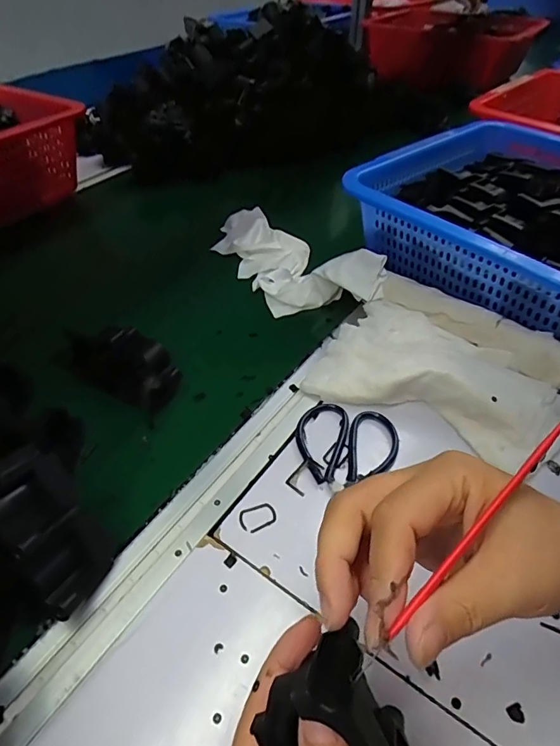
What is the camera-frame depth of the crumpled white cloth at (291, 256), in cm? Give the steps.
Edge pixels: (221, 229), (378, 291)
True size across the line of sight ≈ 20.2 cm
Size in the image = sqrt((378 - 221)^2 + (291 - 229)^2) = 169 px
Focal length ≈ 460 px
Distance = focal length * true size / size in the image = 460 * 20.2 / 169 = 55.0 cm
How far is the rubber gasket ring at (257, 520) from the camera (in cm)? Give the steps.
Edge pixels: (239, 524), (275, 512)
True size across the line of sight ≈ 2.8 cm
Size in the image = sqrt((275 - 239)^2 + (524 - 512)^2) = 38 px
Distance = focal length * true size / size in the image = 460 * 2.8 / 38 = 33.9 cm
